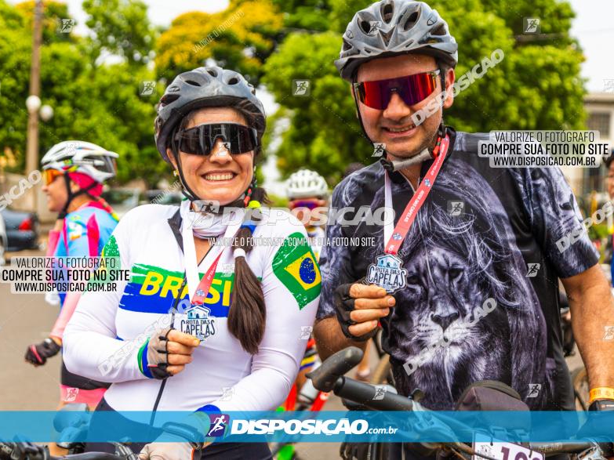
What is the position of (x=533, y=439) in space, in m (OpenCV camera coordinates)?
(0.66, 0.61, 1.89)

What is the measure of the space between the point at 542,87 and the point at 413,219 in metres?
18.5

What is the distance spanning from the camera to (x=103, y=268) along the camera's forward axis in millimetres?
2316

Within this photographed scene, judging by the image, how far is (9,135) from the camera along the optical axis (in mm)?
16759

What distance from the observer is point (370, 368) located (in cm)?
798

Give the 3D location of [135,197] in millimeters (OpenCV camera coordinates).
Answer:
(-5730, -1099, 21636)

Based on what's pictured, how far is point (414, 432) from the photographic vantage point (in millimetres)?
1628

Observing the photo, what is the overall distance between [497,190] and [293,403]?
3.00 m

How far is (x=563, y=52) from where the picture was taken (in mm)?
20417

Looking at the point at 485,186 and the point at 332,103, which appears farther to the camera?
the point at 332,103

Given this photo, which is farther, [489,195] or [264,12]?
[264,12]

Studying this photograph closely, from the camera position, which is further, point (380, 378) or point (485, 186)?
point (380, 378)

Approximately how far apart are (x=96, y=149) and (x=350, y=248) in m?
2.93

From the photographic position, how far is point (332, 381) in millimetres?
1375

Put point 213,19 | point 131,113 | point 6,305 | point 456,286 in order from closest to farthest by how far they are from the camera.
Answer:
point 456,286 → point 6,305 → point 131,113 → point 213,19

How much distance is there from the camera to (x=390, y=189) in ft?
7.46

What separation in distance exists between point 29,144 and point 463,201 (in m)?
15.6

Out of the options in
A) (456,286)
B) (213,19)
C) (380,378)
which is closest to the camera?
(456,286)

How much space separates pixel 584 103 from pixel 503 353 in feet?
80.4

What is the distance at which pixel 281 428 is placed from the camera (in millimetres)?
2154

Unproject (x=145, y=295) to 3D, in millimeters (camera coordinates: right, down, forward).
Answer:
(-532, 217, 2134)

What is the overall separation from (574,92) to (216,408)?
20.6 meters

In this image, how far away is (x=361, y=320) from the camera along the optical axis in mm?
1952
